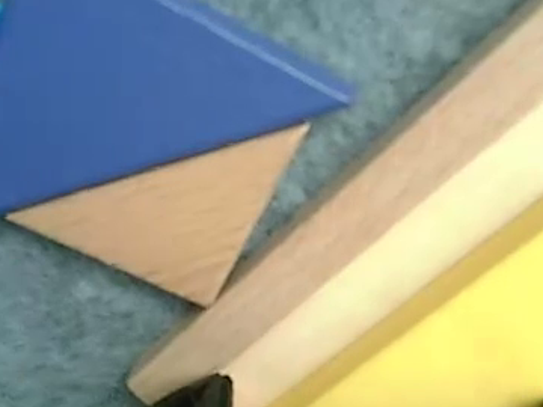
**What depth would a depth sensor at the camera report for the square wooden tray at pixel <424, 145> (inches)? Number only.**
3.8

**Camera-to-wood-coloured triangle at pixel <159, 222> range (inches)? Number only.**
4.0

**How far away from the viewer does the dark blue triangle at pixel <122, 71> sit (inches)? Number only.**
3.7

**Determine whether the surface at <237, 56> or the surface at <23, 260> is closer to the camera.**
surface at <237, 56>

